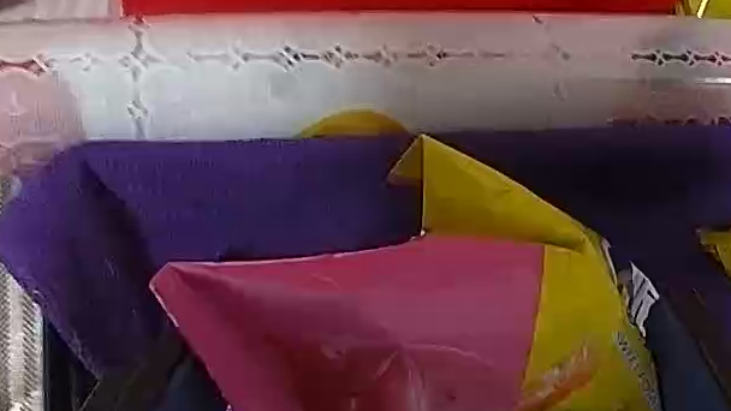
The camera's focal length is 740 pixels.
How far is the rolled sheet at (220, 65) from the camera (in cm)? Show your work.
Actual size ~ 3.3 cm
Edges: (218, 16), (223, 138)
Size in pixels = sqrt((223 - 218)**2 + (138 - 16)**2) = 122 px
Distance = focal length * actual size / size in pixels = 740 * 3.3 / 122 = 20.0 cm
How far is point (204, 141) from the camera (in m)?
0.190
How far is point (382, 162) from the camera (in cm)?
21.2
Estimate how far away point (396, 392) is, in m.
0.099
